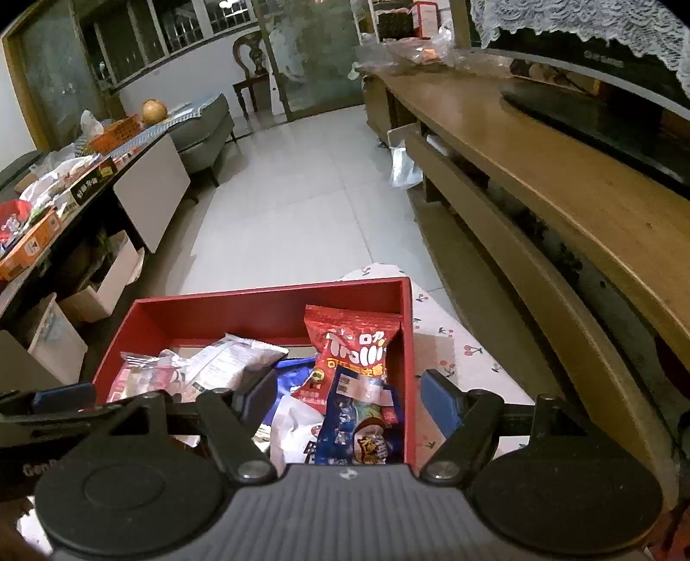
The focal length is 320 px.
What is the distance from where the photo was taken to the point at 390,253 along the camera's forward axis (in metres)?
0.80

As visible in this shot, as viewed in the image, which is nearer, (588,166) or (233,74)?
(588,166)

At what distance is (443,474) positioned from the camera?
5.5 centimetres

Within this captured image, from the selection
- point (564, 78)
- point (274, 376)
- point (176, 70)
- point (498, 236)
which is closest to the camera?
point (274, 376)

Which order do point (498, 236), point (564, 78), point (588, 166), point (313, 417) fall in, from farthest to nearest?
point (564, 78) > point (498, 236) > point (588, 166) > point (313, 417)

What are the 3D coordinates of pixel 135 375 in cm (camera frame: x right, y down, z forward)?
(-14.6, 5.2, 18.3)

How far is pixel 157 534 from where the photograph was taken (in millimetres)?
34

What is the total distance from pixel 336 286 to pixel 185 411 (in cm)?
17.3

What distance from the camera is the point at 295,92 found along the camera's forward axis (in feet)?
6.67

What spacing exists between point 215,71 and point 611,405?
12.262 feet

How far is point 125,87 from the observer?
232.4cm

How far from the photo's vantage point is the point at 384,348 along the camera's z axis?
0.23m

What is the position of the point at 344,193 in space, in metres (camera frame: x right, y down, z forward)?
(-0.012, -0.367, 1.071)

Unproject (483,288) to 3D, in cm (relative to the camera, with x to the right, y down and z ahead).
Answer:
(22.2, -1.9, 49.5)

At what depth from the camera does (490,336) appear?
43.4 centimetres

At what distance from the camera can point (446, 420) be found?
10.1 cm

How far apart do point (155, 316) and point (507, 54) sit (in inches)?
27.57

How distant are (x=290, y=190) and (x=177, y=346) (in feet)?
3.24

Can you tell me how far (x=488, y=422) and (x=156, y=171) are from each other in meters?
1.25

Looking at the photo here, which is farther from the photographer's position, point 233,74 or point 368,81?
point 233,74

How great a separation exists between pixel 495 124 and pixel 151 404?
0.42m

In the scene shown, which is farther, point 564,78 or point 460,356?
point 564,78

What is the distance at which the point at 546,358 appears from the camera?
38.3cm
